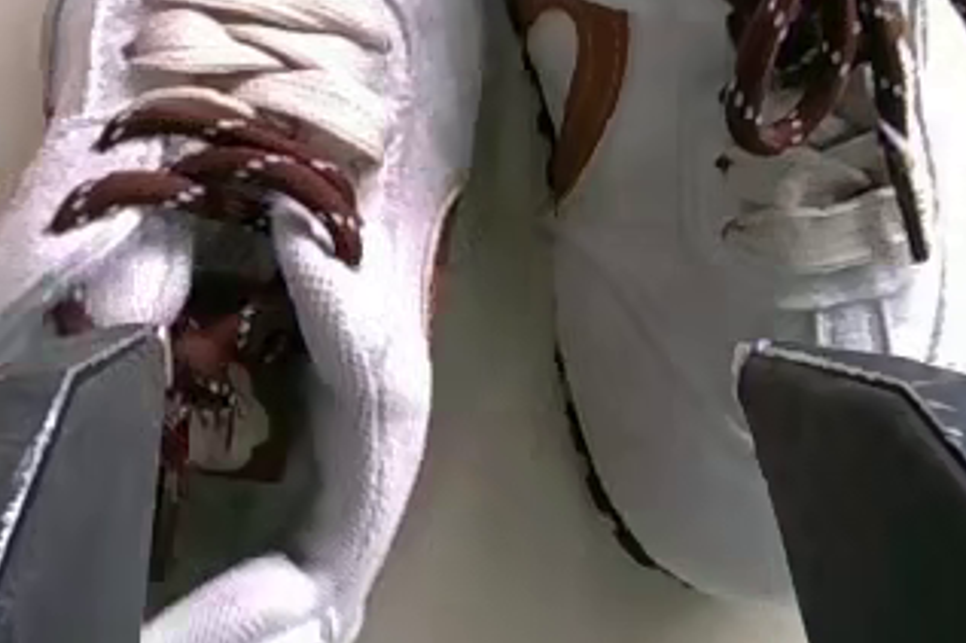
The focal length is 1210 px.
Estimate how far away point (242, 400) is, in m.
0.152
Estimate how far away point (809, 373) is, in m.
0.093
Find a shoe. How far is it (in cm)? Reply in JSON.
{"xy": [245, 178], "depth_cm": 14.5}
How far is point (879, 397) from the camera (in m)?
0.082
